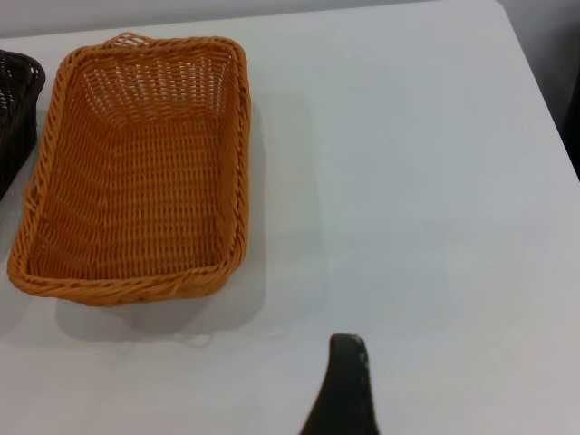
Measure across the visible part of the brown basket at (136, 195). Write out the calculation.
Actual size ≈ 20.8 cm
Opposite edges: (36, 166), (248, 175)
Size in the image = √((248 - 36)² + (175 - 166)²) = 212 px
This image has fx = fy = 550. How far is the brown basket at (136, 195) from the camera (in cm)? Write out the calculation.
Distance from the camera = focal length × actual size / size in the image = 550 × 20.8 / 212 = 54.0 cm
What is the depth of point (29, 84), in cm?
60.2
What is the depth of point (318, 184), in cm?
59.5
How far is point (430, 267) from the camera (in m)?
0.531
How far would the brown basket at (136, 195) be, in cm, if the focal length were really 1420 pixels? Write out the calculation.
Distance from the camera = focal length × actual size / size in the image = 1420 × 20.8 / 212 = 139.3 cm
